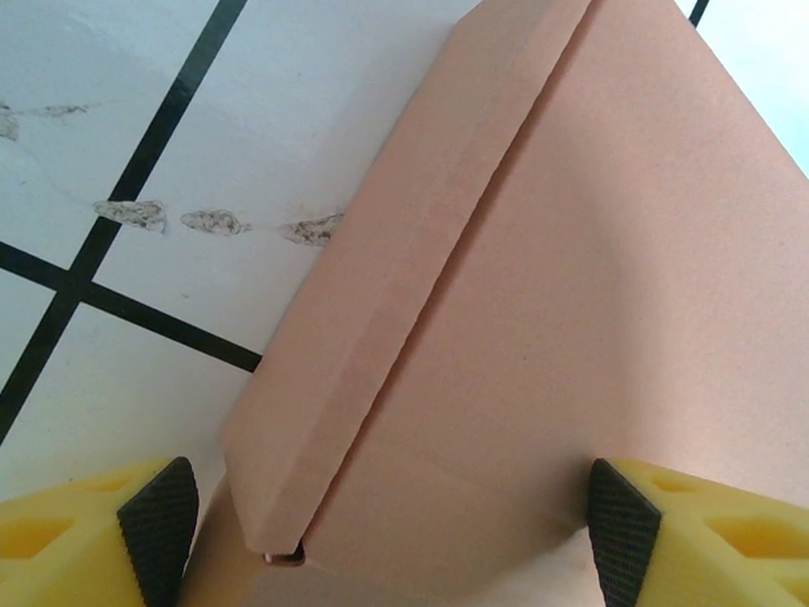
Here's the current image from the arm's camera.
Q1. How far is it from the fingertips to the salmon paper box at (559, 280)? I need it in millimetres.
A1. 46 mm

